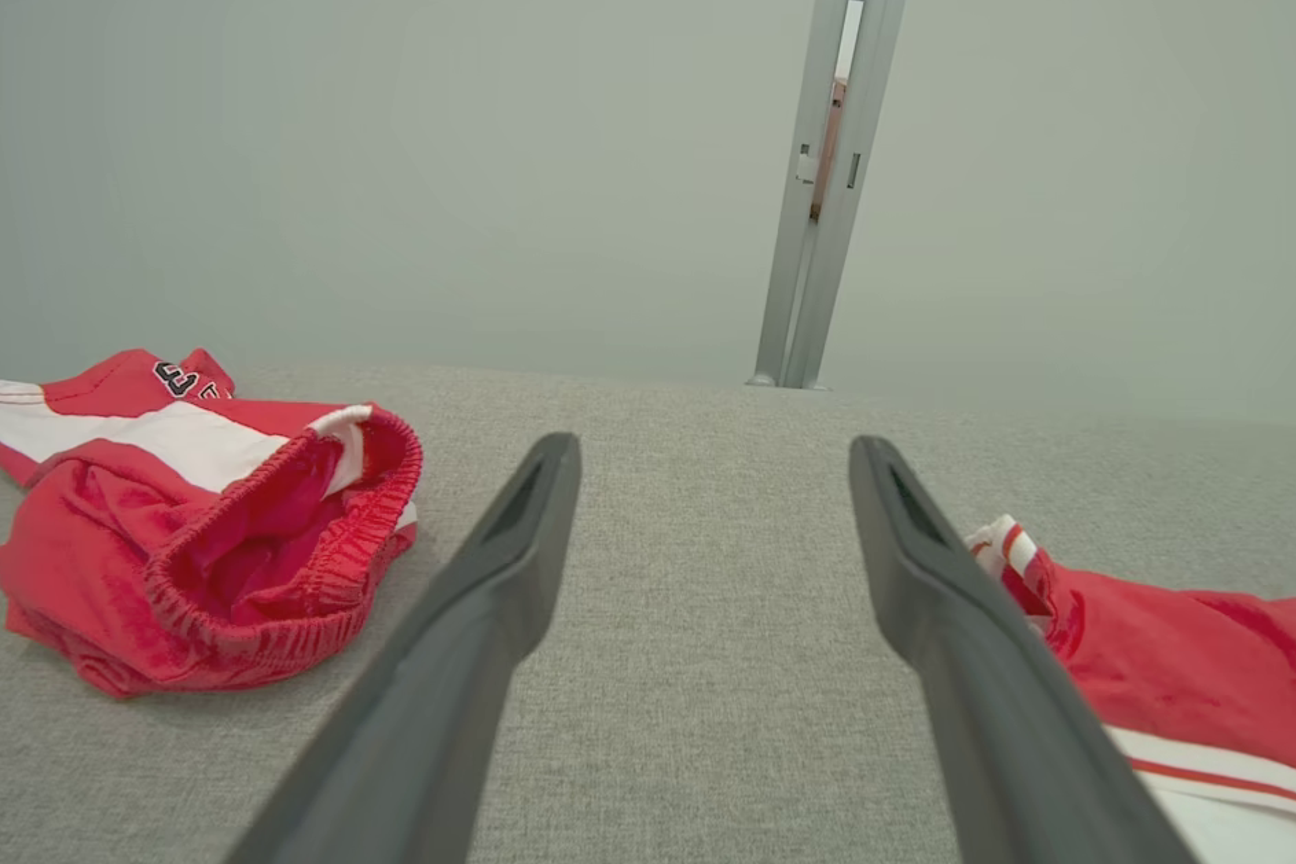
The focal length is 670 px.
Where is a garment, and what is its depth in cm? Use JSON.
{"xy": [213, 529], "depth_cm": 21.1}
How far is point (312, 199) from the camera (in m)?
0.687
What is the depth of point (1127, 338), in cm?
82.6
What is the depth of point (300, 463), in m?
0.237
